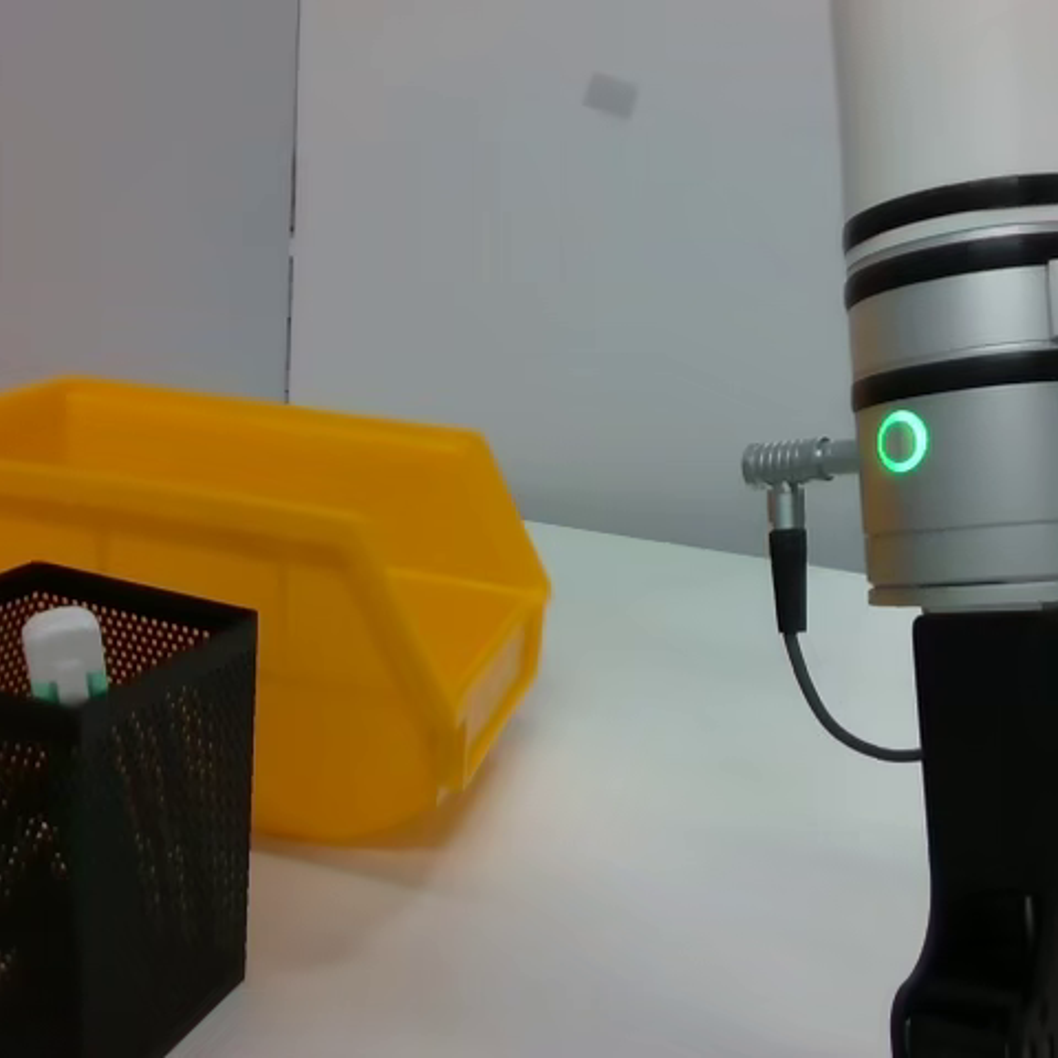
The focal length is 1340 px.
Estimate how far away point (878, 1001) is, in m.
0.397
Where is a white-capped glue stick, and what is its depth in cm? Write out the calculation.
Location: (69, 649)
Endpoints: (56, 609), (73, 705)
Span in pixels = sqrt((73 - 56)^2 + (705 - 609)^2) = 97 px
True span ≈ 2.1 cm
Depth = focal length * true span / span in pixels = 1340 * 2.1 / 97 = 29.0 cm
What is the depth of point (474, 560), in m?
0.537
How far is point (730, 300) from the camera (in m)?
0.851
